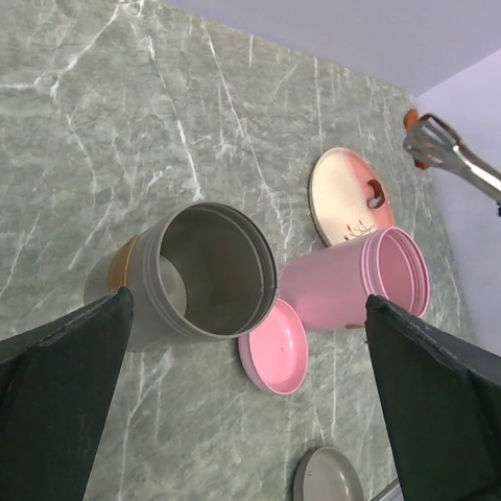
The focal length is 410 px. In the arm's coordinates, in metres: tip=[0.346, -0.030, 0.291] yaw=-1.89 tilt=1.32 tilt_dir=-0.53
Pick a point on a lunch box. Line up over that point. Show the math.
Lunch box: pixel (354, 287)
Where the gripper would land: (57, 359)
Error right in the image ≈ 0.260 m
Error up in the image ≈ 0.089 m
Image right, in the arm's axes = (cos(yaw), sin(yaw)) = (cos(-1.89), sin(-1.89)) = (-0.314, -0.949)
Image up, in the arm's axes = (-sin(yaw), cos(yaw)) = (0.949, -0.314)
Move = error right × image right + error up × image up = 0.260 × (-0.314, -0.949) + 0.089 × (0.949, -0.314) = (0.003, -0.275) m
Target = tip + move = (0.346, -0.030) + (0.003, -0.275) = (0.349, -0.305) m
Length of the move = √(0.003² + (-0.275)²) = 0.275 m
Already lined up (within 0.02 m)? 0.275 ≥ 0.02, so no
